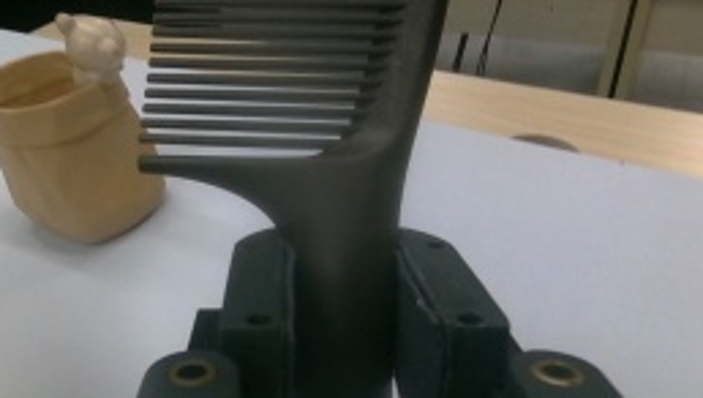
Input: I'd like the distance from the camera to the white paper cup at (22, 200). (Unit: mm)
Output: Not in this picture.
Input: The small tan cup at (66, 145) from the spot at pixel (429, 227), distance in mm?
Output: 174 millimeters.
Input: Does the spot at pixel (598, 25) appear closer to the camera than the spot at pixel (17, 143) in this picture? Answer yes or no.
Output: No.
Input: Along the viewing direction, how far away is the comb at (350, 162) in mm?
Output: 85 millimeters.
